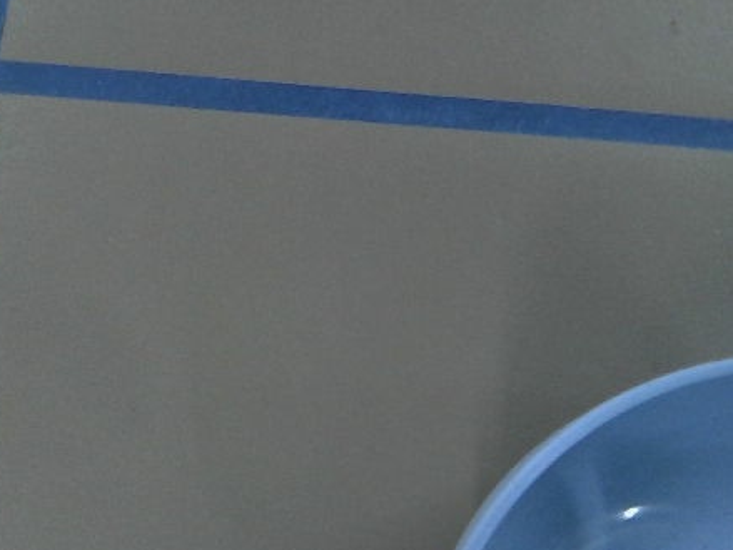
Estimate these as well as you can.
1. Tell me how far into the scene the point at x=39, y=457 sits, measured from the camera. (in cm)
21.7
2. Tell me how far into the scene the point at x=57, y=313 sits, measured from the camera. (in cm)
22.2
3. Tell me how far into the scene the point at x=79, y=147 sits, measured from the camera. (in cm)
22.8
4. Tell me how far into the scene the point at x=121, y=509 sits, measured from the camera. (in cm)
21.6
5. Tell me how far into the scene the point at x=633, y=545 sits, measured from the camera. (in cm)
21.5
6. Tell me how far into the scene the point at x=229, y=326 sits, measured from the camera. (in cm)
22.4
